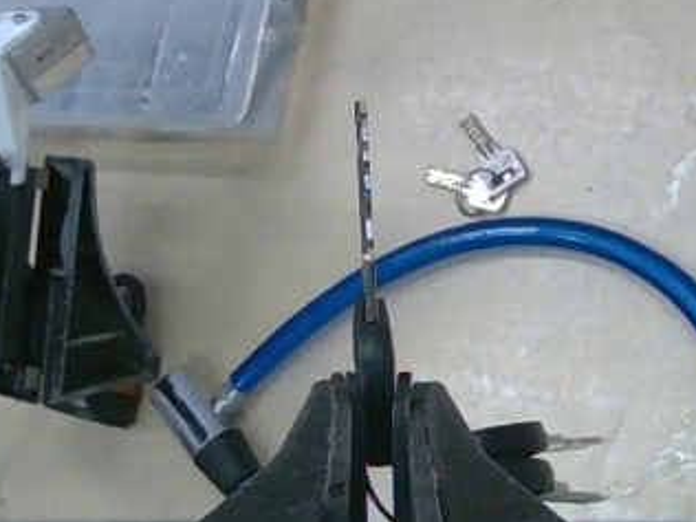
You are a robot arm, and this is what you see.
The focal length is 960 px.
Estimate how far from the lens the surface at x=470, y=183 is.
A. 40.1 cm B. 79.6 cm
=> A
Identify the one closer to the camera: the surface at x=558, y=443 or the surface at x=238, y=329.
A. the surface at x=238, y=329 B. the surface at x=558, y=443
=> B
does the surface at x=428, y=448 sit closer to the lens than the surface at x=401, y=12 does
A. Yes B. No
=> A
